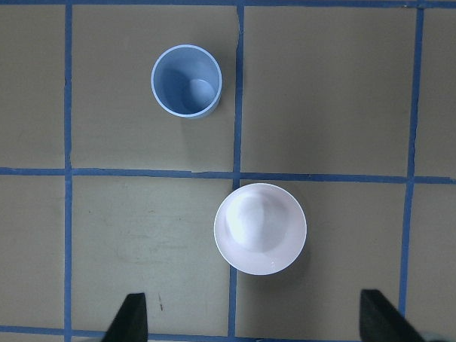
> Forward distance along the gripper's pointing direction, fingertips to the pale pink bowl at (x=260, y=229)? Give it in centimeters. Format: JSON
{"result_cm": 31.8}
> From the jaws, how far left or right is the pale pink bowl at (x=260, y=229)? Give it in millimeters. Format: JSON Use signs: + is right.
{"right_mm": 36}
